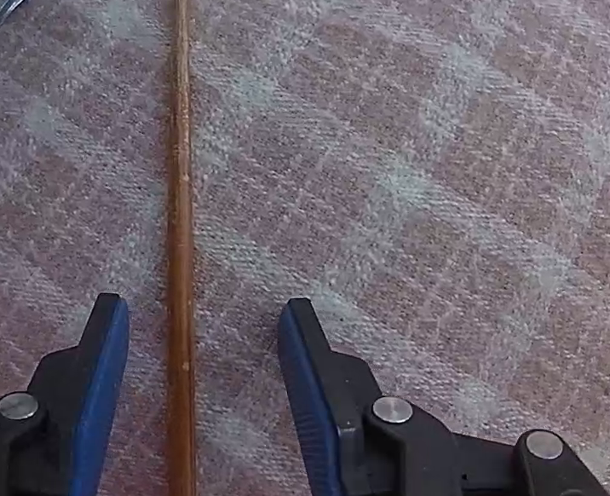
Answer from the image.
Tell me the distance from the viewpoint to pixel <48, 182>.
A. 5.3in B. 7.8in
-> A.
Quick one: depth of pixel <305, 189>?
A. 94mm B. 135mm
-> B.
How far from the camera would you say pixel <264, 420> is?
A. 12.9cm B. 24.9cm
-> A.
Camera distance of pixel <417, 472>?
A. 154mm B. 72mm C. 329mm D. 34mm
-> B.
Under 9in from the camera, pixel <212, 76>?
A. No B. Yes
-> B.
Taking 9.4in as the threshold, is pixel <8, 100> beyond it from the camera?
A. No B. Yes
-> A.
